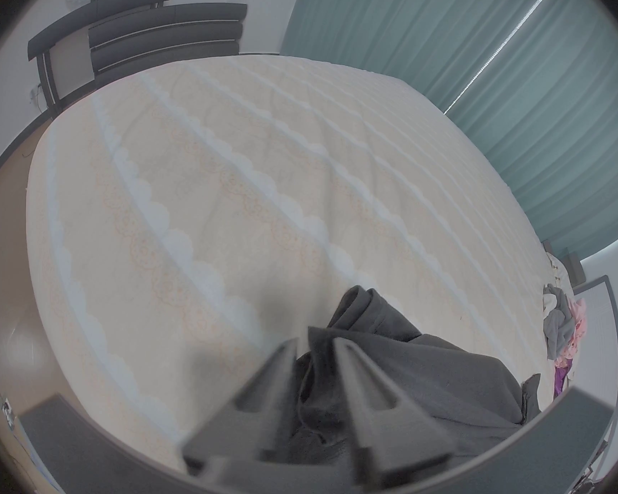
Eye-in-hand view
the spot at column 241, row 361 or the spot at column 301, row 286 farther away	The spot at column 301, row 286
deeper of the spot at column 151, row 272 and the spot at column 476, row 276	The spot at column 476, row 276
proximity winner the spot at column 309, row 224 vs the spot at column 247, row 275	The spot at column 247, row 275
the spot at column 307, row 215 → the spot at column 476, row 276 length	23.7 centimetres
